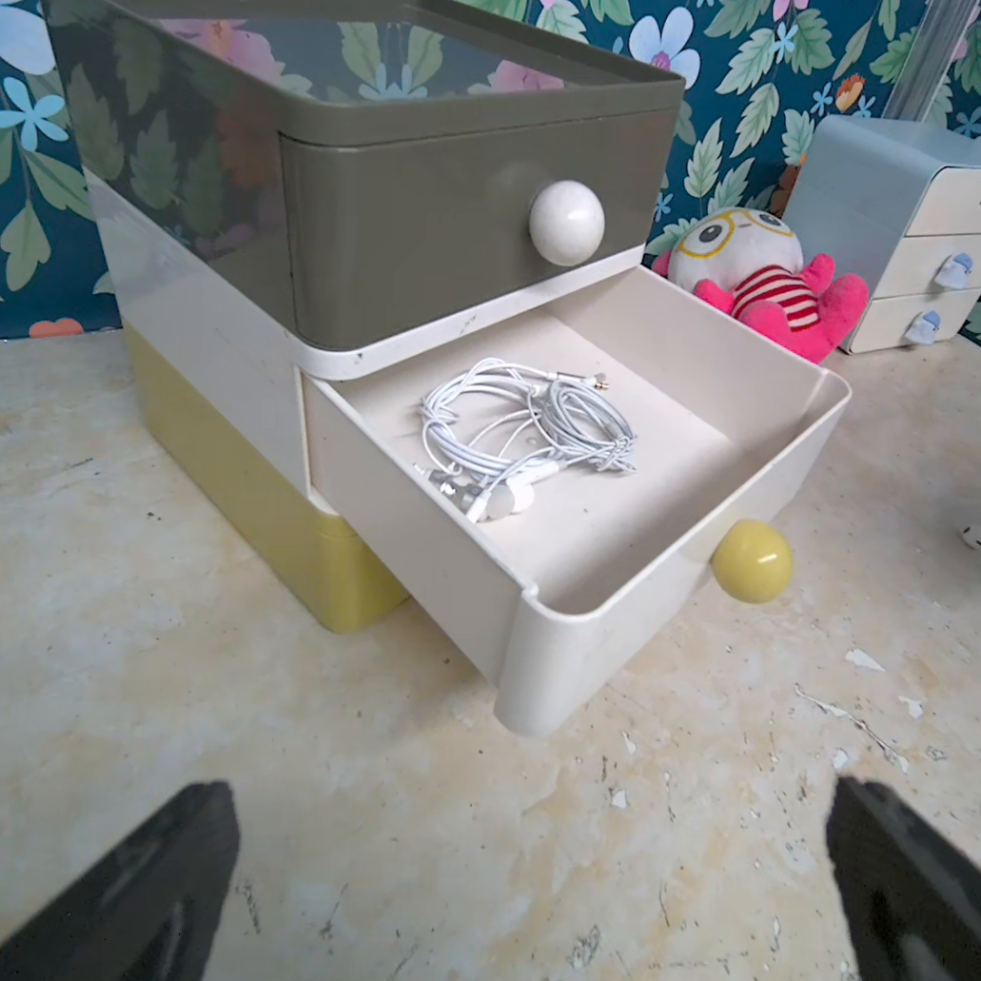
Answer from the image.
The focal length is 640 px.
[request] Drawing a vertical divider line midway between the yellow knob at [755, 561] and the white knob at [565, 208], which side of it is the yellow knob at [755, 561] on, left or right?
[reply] right
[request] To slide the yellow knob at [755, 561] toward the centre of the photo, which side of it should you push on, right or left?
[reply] right
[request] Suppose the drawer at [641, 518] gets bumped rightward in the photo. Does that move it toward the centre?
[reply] no
